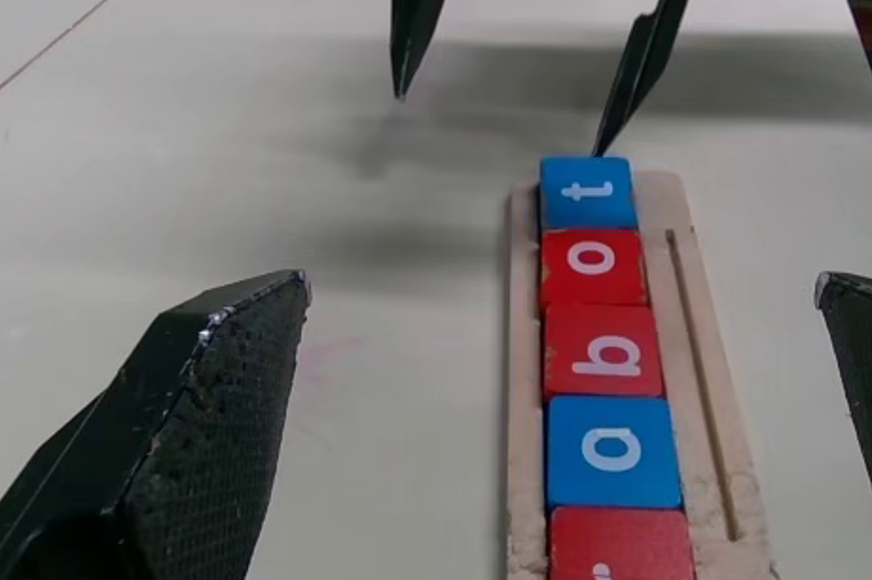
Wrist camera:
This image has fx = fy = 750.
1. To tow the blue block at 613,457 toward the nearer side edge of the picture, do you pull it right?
Yes
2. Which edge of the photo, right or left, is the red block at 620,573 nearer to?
Right
